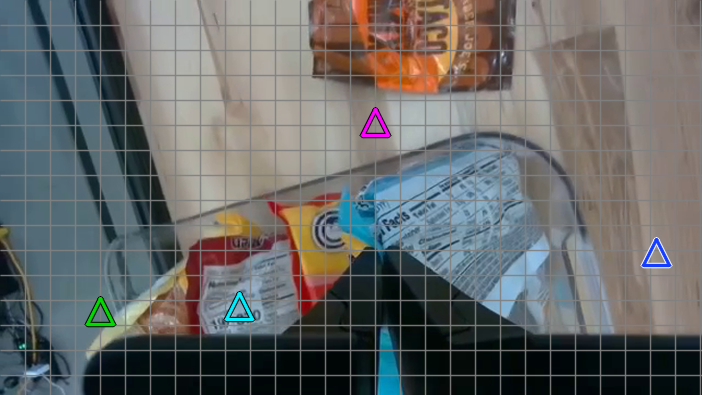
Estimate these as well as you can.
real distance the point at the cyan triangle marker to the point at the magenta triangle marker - 0.146 meters
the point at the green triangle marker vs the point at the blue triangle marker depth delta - 1.761 meters
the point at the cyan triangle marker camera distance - 0.184 meters
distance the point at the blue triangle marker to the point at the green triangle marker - 2.444 meters
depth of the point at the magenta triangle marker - 0.247 meters
